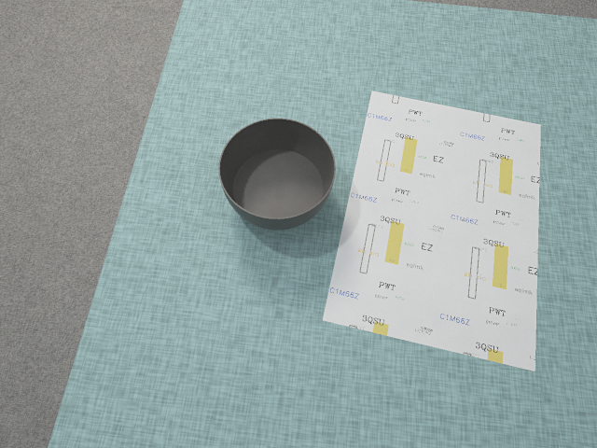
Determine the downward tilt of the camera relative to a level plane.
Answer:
66 deg
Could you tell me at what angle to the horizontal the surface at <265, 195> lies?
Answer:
0 deg
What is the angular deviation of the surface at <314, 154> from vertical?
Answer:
16 deg
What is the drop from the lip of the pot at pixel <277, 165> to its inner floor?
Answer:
0.046 metres
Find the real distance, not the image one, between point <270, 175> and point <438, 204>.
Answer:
0.191 metres
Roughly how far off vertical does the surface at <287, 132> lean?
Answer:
7 deg
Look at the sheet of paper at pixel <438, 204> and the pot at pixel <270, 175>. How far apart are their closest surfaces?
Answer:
0.029 metres
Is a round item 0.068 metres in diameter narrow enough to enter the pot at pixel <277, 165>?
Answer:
yes
